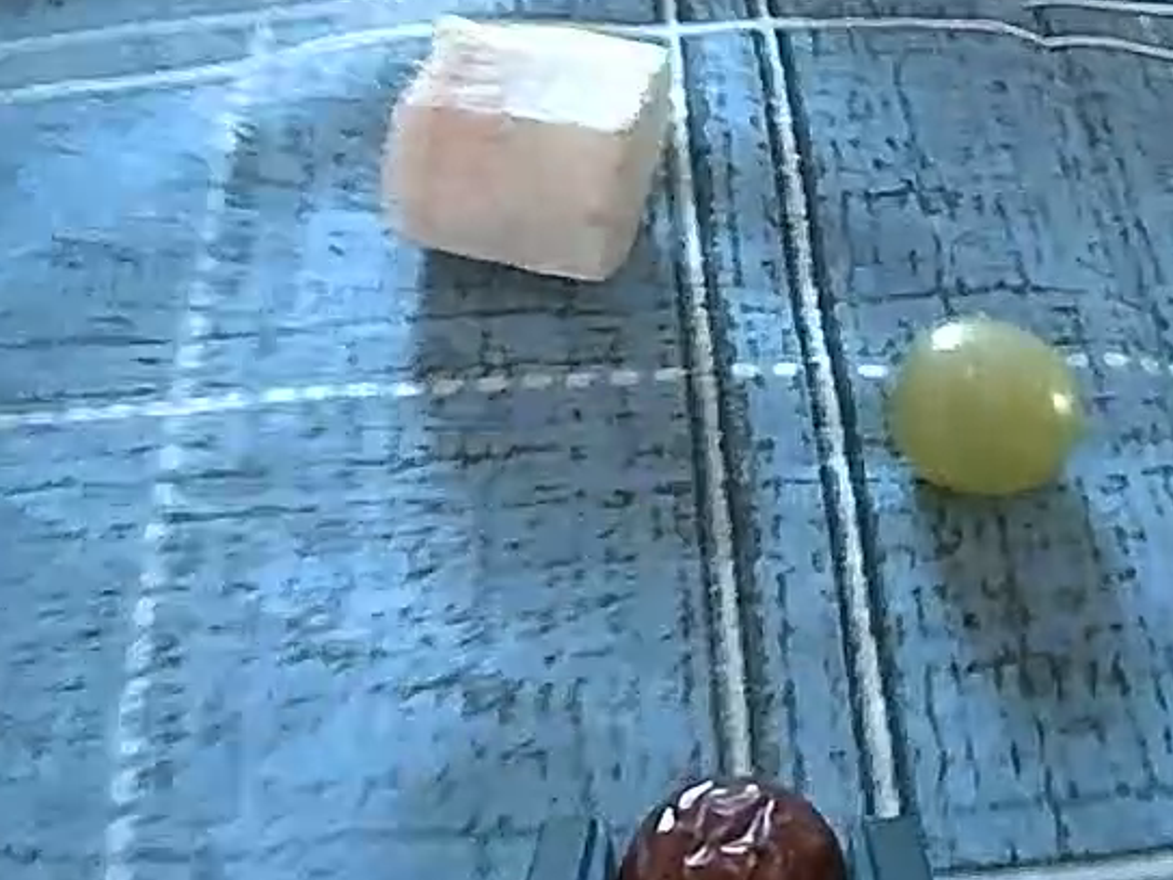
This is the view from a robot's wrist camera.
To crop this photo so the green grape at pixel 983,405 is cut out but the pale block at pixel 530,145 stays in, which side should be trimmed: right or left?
right
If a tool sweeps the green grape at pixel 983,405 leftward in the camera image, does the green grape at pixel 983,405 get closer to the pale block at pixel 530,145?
yes
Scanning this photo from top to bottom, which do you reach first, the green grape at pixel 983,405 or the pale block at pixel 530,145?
the pale block
